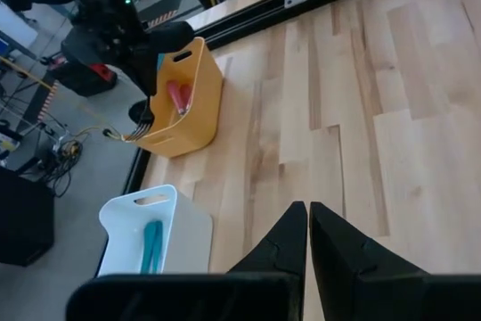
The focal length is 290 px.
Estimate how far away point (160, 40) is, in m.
0.38
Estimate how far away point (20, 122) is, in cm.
293.1
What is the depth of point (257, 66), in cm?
52.8
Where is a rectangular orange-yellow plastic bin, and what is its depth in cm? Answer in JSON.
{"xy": [181, 134], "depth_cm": 43.4}
